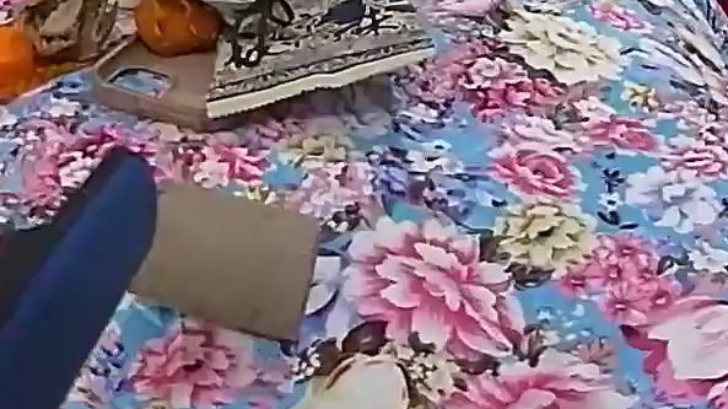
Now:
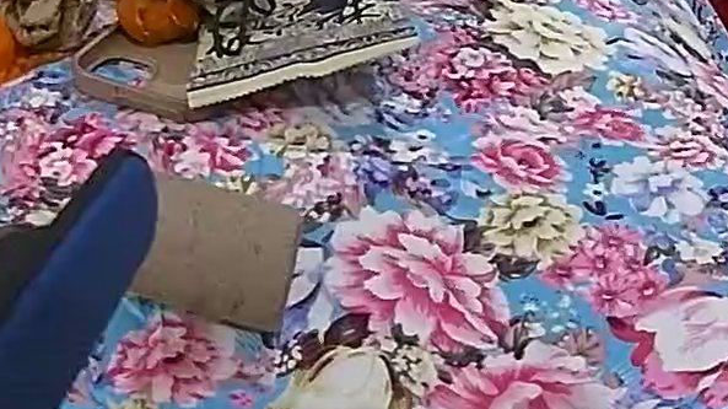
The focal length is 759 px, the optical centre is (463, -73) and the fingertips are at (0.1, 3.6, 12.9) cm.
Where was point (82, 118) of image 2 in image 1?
[102, 128]
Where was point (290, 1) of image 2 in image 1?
[308, 12]
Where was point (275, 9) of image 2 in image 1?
[293, 19]
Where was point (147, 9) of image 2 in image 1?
[166, 19]
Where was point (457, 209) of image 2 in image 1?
[473, 219]
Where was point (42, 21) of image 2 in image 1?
[61, 31]
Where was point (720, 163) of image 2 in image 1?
out of view
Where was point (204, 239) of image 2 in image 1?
[223, 248]
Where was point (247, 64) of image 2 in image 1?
[265, 75]
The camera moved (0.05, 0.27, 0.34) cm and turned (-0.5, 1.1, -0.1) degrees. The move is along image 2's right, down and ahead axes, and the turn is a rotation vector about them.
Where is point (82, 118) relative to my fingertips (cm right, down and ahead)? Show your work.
Same point in image 1: (102, 128)
Lens distortion: too large to triangulate
Depth ≈ 28.1 cm
Right of the camera ≈ -15.9 cm
Down from the camera ≈ 8.0 cm
From the fingertips = (right, down, depth) − fingertips = (-15.9, 8.0, 28.1) − (0.1, 3.6, 12.9) = (-16.0, 4.4, 15.2) cm
Between the fingers? no
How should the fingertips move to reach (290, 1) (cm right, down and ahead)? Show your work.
Same point in image 1: (308, 12)
Lens distortion: small
Corrected for the turn = (308, 12) rotated by (0.5, -1.1, 0.1) degrees = (293, 5)
Disparity in y = 5 − 1 = 4 px, too small to triangulate
Depth ≈ 36.2 cm
Right of the camera ≈ -8.4 cm
Down from the camera ≈ 3.6 cm
From the fingertips = (right, down, depth) − fingertips = (-8.4, 3.6, 36.2) − (0.1, 3.6, 12.9) = (-8.5, 0.0, 23.3) cm
Between the fingers? no
